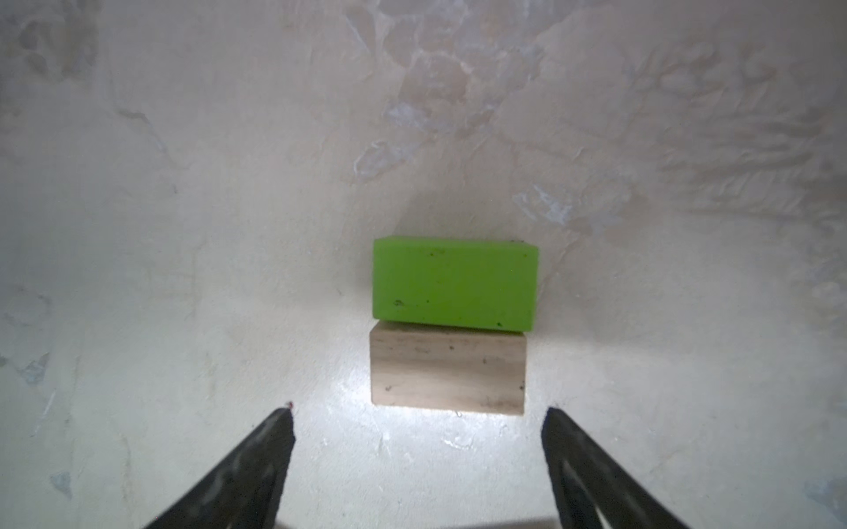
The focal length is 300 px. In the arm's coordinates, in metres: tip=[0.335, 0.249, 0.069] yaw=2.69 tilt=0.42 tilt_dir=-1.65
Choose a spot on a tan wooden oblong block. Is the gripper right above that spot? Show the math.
Tan wooden oblong block: pixel (446, 372)
Spot straight below the gripper: (424, 394)
Gap right in the picture ≈ 0.008 m
Gap up in the picture ≈ 0.008 m
Picture right, in the arm's axes = (cos(yaw), sin(yaw)) = (cos(2.69), sin(2.69)) = (-0.900, 0.436)
Picture up, in the arm's axes = (-sin(yaw), cos(yaw)) = (-0.436, -0.900)
Move = gap right * picture right + gap up * picture up = 0.008 * (-0.900, 0.436) + 0.008 * (-0.436, -0.900) = (-0.011, -0.004) m
Target = tip + move = (0.335, 0.249) + (-0.011, -0.004) = (0.324, 0.245) m
Distance to move = sqrt((-0.011)^2 + (-0.004)^2) = 0.012 m
Lined up (within 0.02 m)? 0.012 < 0.02, so yes
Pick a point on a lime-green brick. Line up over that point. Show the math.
Lime-green brick: pixel (454, 284)
Spot straight below the gripper: (424, 394)
Gap right in the picture ≈ 0.011 m
Gap up in the picture ≈ 0.041 m
Picture right, in the arm's axes = (cos(yaw), sin(yaw)) = (cos(2.69), sin(2.69)) = (-0.900, 0.436)
Picture up, in the arm's axes = (-sin(yaw), cos(yaw)) = (-0.436, -0.900)
Move = gap right * picture right + gap up * picture up = 0.011 * (-0.900, 0.436) + 0.041 * (-0.436, -0.900) = (-0.028, -0.032) m
Target = tip + move = (0.335, 0.249) + (-0.028, -0.032) = (0.307, 0.217) m
Distance to move = sqrt((-0.028)^2 + (-0.032)^2) = 0.043 m
Lined up before the move (within 0.02 m)? 0.043 >= 0.02, so no
